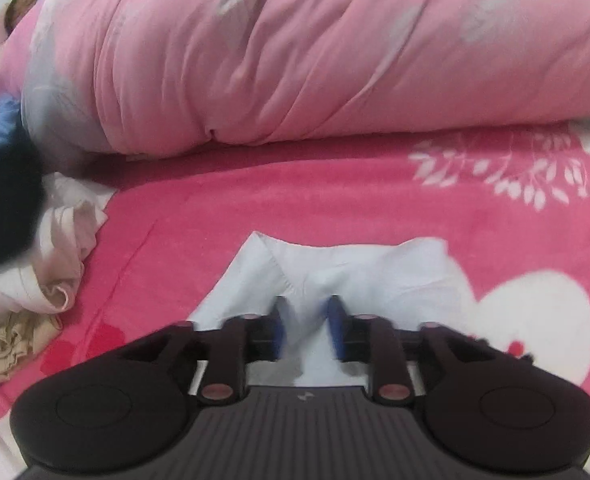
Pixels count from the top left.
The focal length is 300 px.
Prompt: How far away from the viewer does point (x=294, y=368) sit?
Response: Roughly 5.2 in.

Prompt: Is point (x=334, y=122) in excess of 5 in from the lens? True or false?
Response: True.

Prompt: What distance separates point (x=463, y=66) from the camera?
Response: Roughly 6.2 in.

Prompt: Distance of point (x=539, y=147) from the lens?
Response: Roughly 7.4 in.

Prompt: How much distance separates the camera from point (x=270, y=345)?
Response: Roughly 3.6 in.

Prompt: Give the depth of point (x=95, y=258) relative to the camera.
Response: Roughly 9.5 in.

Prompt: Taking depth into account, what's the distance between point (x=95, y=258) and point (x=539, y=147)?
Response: Roughly 16.5 in.

